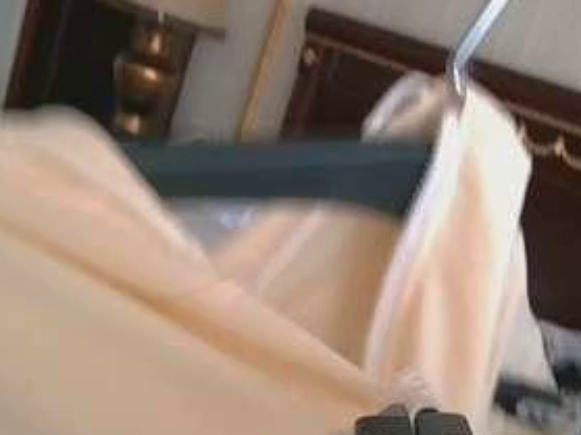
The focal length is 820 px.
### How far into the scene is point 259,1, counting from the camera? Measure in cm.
Close to 274cm.

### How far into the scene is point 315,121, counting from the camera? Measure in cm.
Close to 249cm.

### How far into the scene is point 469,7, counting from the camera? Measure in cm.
Close to 220cm.

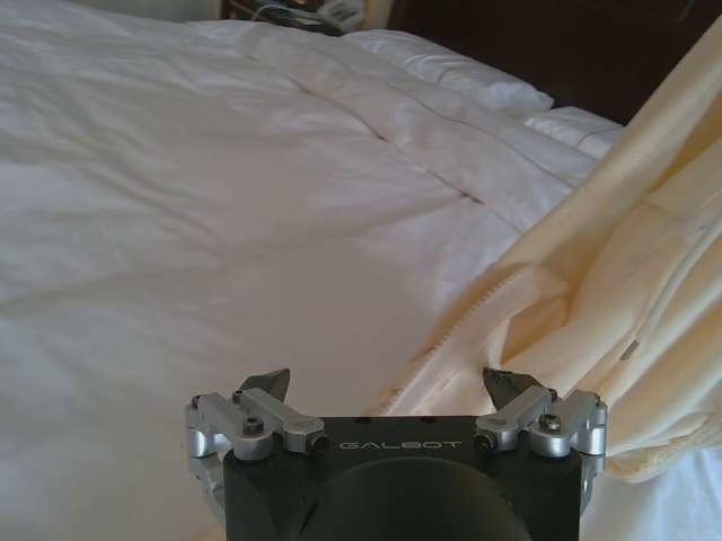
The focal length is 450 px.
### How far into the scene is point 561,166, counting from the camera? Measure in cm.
Close to 93cm.

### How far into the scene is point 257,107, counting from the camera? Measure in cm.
Close to 94cm.

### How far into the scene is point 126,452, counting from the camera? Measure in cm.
Close to 32cm.

